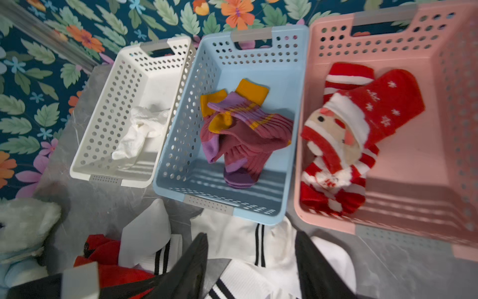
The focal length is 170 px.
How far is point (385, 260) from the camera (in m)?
0.228
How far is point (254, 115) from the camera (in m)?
0.309
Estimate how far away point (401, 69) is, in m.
0.270
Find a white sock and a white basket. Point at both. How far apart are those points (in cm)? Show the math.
White sock: at (158, 264), depth: about 30.3 cm
White basket: at (145, 82), depth: about 46.0 cm
Difference in the image plane: about 38.1 cm
Depth difference = 46.0 - 30.3 = 15.7 cm
Straight-line distance = sqrt(difference in the image plane^2 + depth difference^2) = sqrt(38.1^2 + 15.7^2) = 41.2 cm
